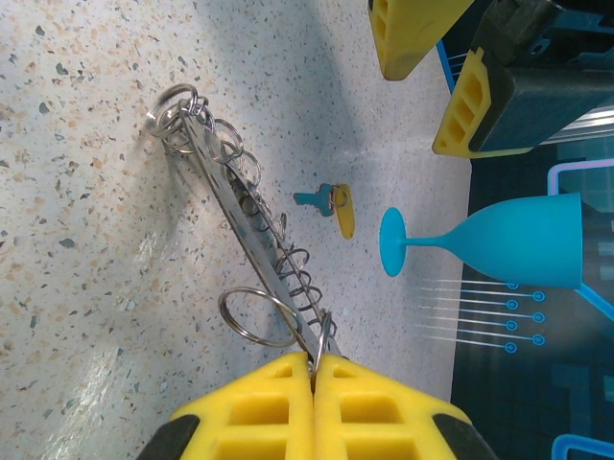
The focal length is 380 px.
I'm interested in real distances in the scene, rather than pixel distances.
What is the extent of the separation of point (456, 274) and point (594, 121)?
385 mm

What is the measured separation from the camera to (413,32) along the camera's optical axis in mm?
185

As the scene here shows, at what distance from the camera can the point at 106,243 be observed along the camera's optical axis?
14.7cm

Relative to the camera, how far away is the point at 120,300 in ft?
0.497

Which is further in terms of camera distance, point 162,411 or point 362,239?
point 362,239

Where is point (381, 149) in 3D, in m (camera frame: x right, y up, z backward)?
(0.074, 0.087, -0.384)

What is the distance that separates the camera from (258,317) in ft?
0.731

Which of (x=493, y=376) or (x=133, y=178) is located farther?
(x=493, y=376)

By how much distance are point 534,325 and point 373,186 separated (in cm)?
43.7

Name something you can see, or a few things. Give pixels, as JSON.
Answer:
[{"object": "keyring", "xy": [251, 213]}]

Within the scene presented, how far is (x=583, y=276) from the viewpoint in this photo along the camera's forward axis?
0.607 m

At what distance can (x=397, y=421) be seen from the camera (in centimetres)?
6.6

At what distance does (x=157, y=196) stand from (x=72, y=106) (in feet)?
0.154

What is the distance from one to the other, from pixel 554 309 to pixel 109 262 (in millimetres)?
672

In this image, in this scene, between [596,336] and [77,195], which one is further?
[596,336]

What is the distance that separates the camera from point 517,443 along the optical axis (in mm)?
548

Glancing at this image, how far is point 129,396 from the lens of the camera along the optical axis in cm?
15.4

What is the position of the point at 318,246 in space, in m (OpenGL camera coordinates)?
(0.007, -0.010, -0.279)
